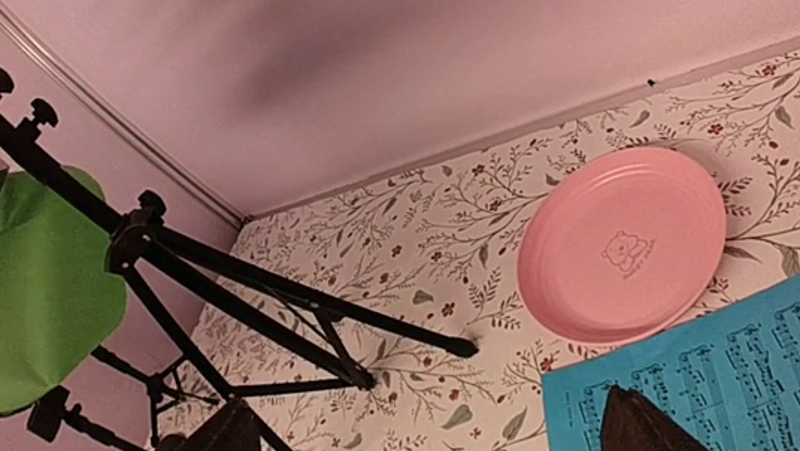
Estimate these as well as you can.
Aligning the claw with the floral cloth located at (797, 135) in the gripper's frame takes 332 millimeters right and 45 millimeters down.
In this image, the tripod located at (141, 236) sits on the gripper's left.
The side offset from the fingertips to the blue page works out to 241 millimeters right.
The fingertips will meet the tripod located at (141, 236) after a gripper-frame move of 220 millimeters left, 110 millimeters down and 231 millimeters forward.
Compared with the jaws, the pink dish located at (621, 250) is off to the right.
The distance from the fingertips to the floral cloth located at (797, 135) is 439 millimeters.
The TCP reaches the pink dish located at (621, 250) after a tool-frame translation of 173 millimeters right, 161 millimeters down and 290 millimeters forward.
